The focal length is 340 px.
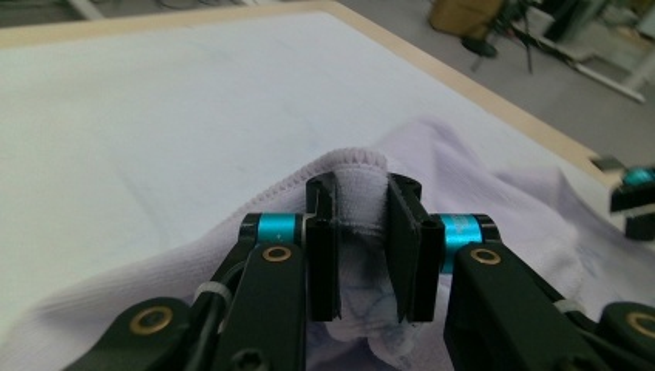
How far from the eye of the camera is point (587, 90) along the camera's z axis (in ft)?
7.673

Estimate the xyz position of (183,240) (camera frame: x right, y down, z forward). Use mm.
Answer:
(-75, 28, 173)

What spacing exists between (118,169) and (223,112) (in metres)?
0.086

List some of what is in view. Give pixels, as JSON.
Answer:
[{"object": "stitched hem", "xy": [356, 161]}]

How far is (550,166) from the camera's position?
312 millimetres

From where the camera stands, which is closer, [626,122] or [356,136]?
[356,136]

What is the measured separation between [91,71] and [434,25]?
259.5cm

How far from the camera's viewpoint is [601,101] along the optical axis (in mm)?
2255

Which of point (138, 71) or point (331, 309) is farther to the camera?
point (138, 71)

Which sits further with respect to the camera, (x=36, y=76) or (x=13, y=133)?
(x=36, y=76)

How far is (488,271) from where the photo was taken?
65mm

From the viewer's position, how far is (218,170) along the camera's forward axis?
0.693ft

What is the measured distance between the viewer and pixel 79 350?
0.366 feet

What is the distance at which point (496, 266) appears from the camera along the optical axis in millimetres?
66

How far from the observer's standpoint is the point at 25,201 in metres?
0.167

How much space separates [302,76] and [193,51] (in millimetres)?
99

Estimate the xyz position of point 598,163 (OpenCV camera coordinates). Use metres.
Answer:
(0.303, -0.025, 0.372)

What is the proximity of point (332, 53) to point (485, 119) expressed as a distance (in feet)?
0.579
